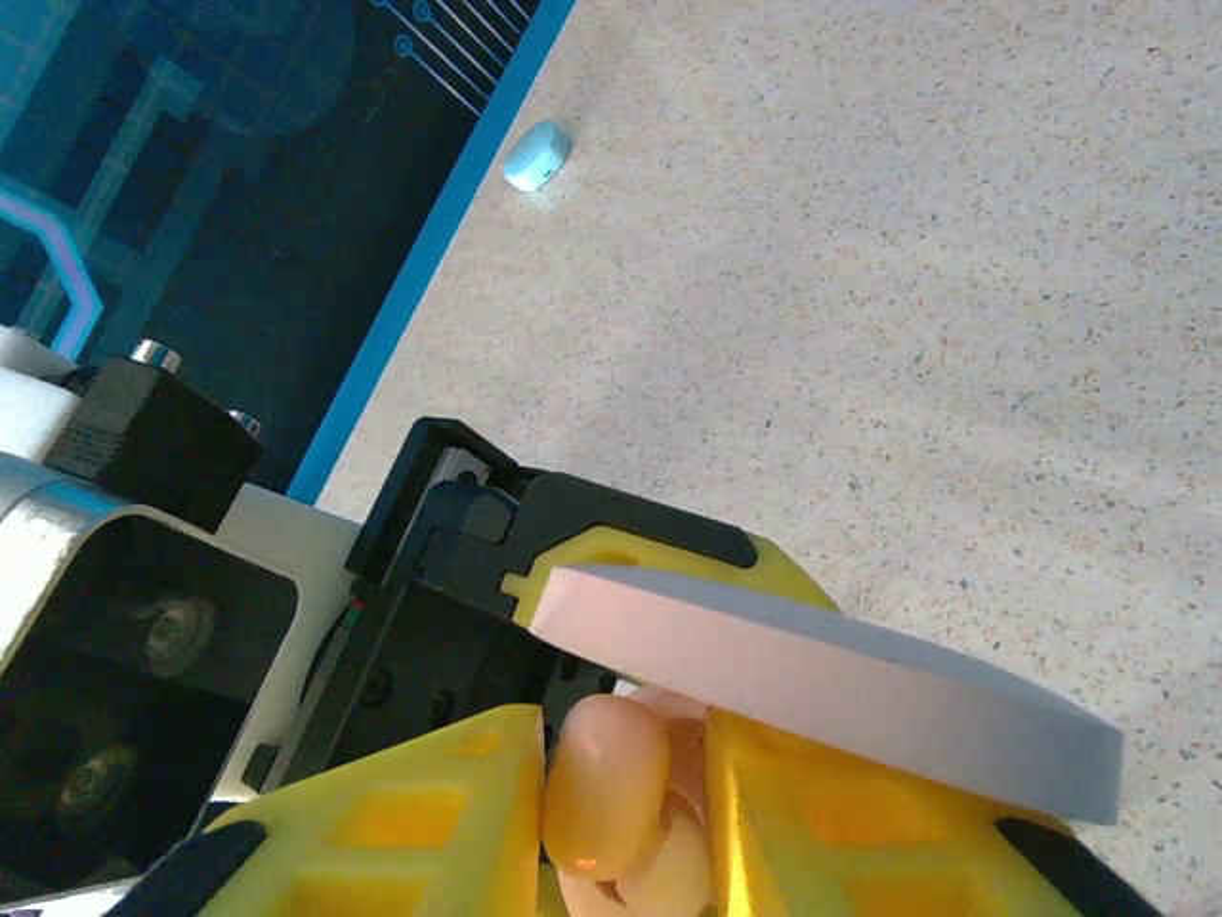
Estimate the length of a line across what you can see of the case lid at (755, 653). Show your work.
Real size ~ 5.3 cm
Edge pixels: (548, 584), (1119, 774)
Size in pixels = sqrt((1119 - 548)**2 + (774 - 584)**2) = 602 px
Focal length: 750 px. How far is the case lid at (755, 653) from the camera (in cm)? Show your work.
Distance from the camera = focal length * real size / size in pixels = 750 * 5.3 / 602 = 6.6 cm
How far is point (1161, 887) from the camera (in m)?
0.263
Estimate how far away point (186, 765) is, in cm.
9.3
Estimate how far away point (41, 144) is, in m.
0.533
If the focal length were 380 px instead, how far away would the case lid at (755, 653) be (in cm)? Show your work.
Distance from the camera = focal length * real size / size in pixels = 380 * 5.3 / 602 = 3.3 cm
